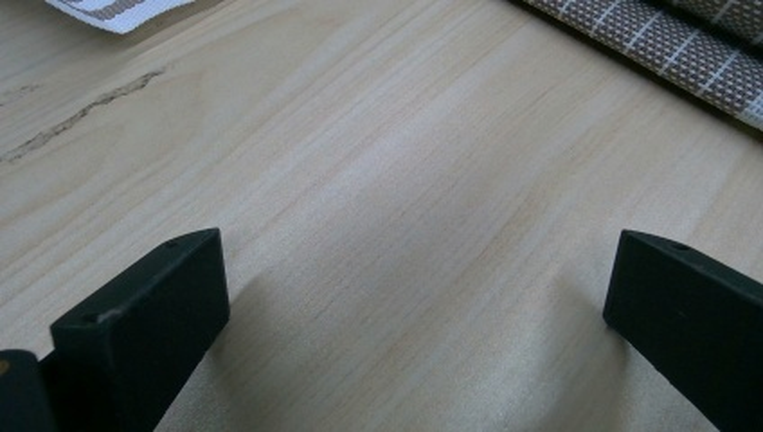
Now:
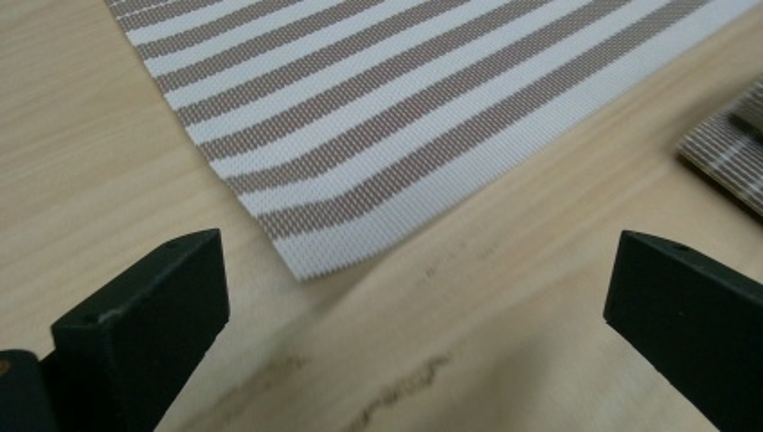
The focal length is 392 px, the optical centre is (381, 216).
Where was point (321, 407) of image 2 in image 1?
[46, 112]
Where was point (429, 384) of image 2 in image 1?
[142, 87]
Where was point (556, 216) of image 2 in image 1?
out of view
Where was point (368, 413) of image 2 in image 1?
[86, 109]
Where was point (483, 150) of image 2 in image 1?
out of view
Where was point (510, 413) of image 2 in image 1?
[206, 96]
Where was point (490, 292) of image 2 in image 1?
[207, 29]
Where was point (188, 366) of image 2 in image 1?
on the gripper
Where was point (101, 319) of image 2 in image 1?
on the gripper
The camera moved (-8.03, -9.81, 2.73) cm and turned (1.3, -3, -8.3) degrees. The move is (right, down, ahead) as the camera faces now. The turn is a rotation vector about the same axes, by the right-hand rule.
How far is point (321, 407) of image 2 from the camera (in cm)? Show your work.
Match in image 1: (46, 112)
Lens distortion: small
Without the rotation = (46, 112) rotated by (-1.3, 3, 8.3) degrees = (99, 82)
Shift in y = 82 - 407 = -325 px
Pixels from centre = 82 - 216 = -134 px
Depth = (focal length * move down - pixels from centre * move ahead) / shift = (392 * (-9.81) - (-134) * 2.73) / (-325) = (-3845.52 - (-365.82)) / (-325) = -3479.7 / (-325) = 10.7 cm
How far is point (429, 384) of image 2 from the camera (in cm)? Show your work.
Match in image 1: (142, 87)
Lens distortion: small
Without the rotation = (142, 87) rotated by (-1.3, 3, 8.3) degrees = (190, 70)
Shift in y = 70 - 384 = -314 px
Pixels from centre = 70 - 216 = -146 px
Depth = (focal length * move down - pixels from centre * move ahead) / shift = (392 * (-9.81) - (-146) * 2.73) / (-314) = (-3845.52 - (-398.58)) / (-314) = -3446.94 / (-314) = 11.0 cm
